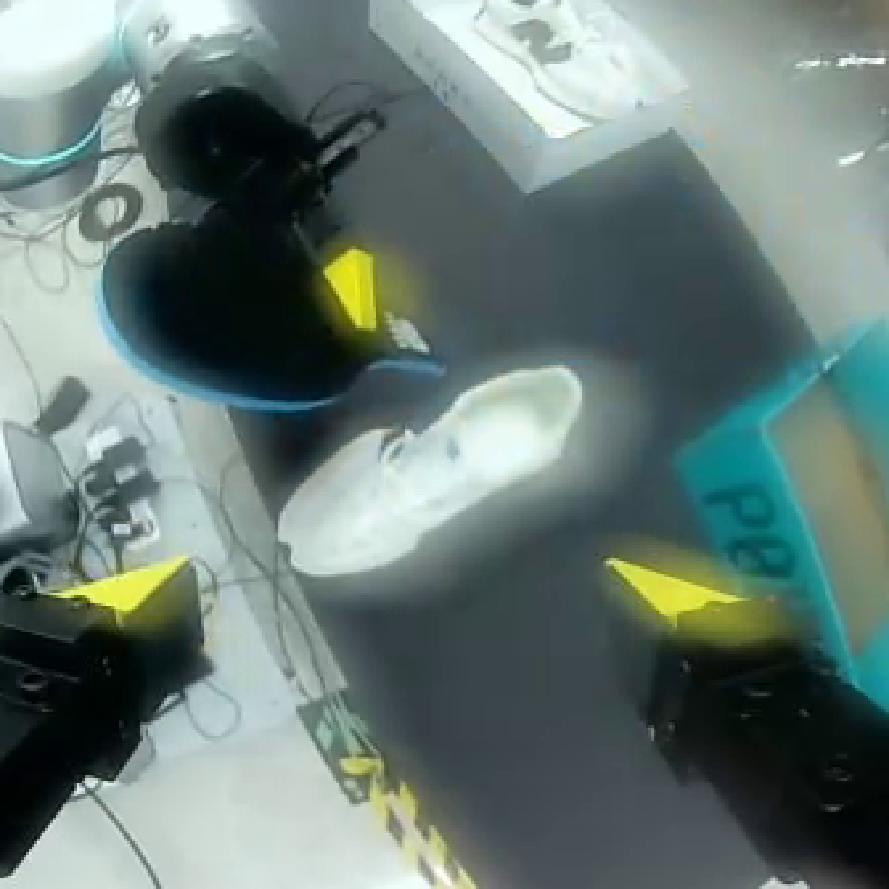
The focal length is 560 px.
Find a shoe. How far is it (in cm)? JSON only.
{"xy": [429, 469], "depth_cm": 41.1}
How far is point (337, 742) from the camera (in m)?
1.063
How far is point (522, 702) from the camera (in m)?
0.464
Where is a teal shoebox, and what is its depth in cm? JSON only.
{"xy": [847, 493], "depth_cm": 54.3}
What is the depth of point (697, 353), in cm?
59.3
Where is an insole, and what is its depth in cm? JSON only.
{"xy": [226, 321], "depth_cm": 19.4}
